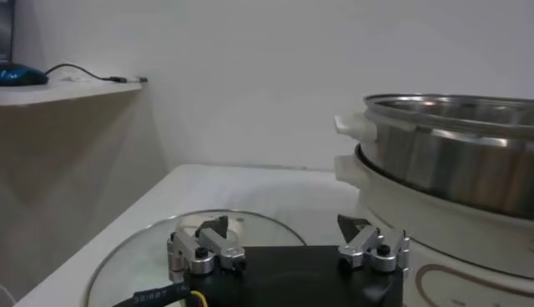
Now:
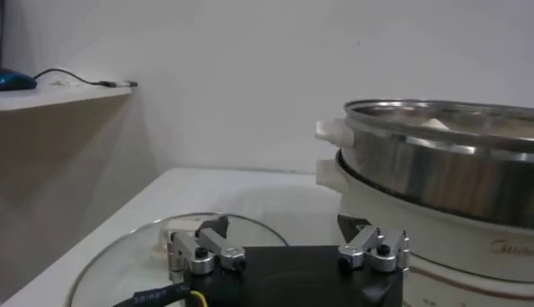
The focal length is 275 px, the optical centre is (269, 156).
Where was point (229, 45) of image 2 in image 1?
[239, 39]
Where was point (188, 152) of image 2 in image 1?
[198, 148]
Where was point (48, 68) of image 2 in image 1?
[60, 64]
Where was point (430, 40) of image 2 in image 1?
[446, 33]
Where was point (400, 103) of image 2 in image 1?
[421, 98]
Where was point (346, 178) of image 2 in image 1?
[368, 174]
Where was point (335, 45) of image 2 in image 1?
[347, 39]
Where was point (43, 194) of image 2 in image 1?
[54, 190]
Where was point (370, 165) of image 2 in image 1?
[393, 160]
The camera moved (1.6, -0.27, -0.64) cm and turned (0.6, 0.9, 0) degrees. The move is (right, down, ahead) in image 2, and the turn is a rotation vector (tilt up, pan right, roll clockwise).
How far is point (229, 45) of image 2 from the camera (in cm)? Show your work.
In image 1: (239, 39)
Lens distortion: small
Without the rotation = (239, 39) rotated by (-0.6, -0.9, 0) degrees = (235, 42)
Shift in x = 235 − 229 = 6 px, too small to triangulate
Depth by eye ≈ 65.8 cm
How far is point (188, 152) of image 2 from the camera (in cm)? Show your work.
In image 1: (198, 148)
Lens distortion: small
Without the rotation = (198, 148) rotated by (-0.6, -0.9, 0) degrees = (193, 151)
Shift in x = 193 − 188 = 5 px, too small to triangulate
Depth by eye ≈ 75.2 cm
